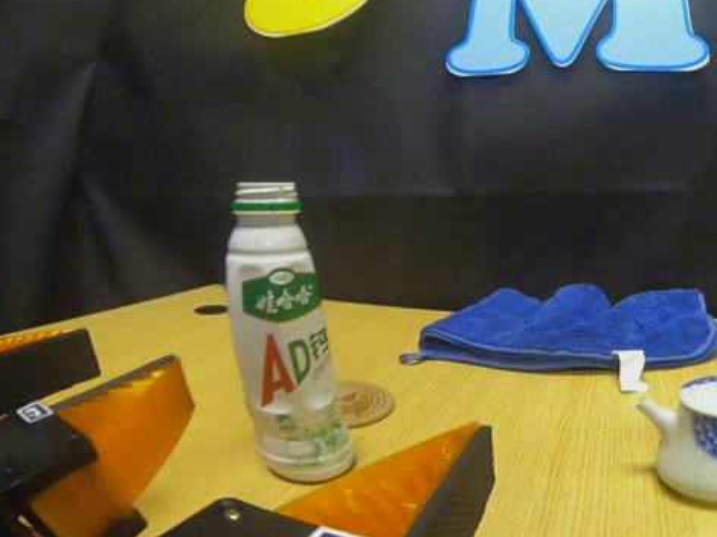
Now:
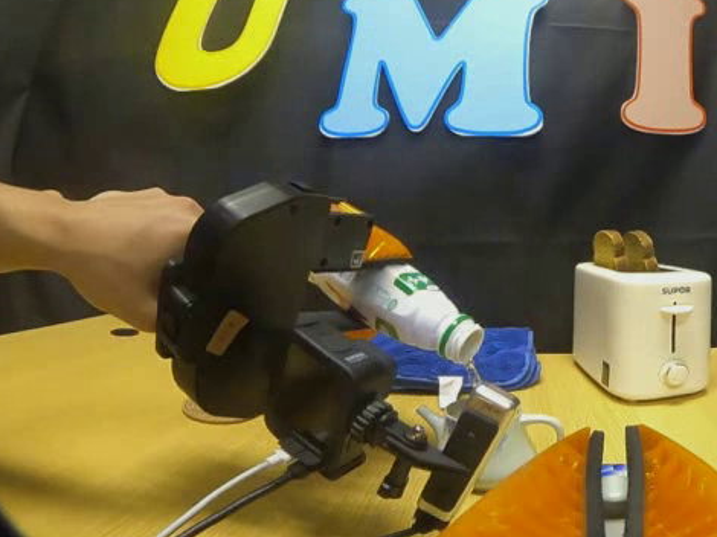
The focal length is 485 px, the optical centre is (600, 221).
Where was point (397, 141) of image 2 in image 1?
[539, 78]
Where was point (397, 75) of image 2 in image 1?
[536, 7]
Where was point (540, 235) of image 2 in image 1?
[705, 184]
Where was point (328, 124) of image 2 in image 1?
[457, 61]
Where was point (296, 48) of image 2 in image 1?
out of view
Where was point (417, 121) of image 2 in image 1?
[563, 54]
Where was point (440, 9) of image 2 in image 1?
out of view
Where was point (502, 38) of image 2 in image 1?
out of view
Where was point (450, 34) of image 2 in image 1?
out of view
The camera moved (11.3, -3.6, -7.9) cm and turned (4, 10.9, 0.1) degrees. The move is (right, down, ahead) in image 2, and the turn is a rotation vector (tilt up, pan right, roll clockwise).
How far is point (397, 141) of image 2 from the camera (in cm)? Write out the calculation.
Same point in image 1: (539, 78)
Lens distortion: too large to triangulate
Depth ≈ 68.7 cm
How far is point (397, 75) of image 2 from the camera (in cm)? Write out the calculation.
Same point in image 1: (536, 7)
Lens distortion: too large to triangulate
Depth ≈ 68.7 cm
